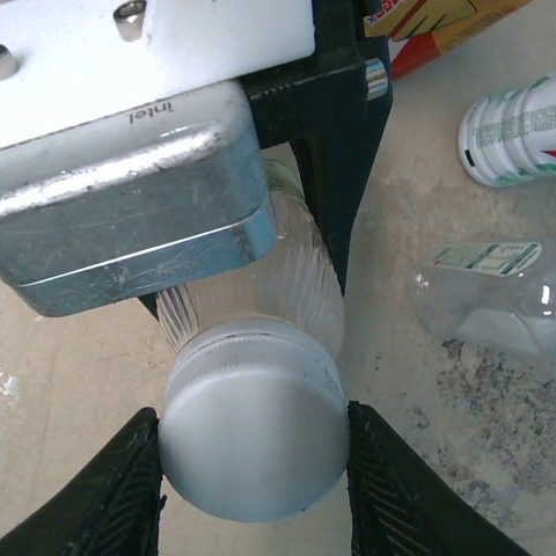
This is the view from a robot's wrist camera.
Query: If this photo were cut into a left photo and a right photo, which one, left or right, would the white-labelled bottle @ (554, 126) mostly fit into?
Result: right
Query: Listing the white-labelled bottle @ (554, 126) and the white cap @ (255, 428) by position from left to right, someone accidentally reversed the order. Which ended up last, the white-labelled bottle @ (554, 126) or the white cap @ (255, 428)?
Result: the white cap
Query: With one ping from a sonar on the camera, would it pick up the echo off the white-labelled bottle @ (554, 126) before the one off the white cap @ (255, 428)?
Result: no
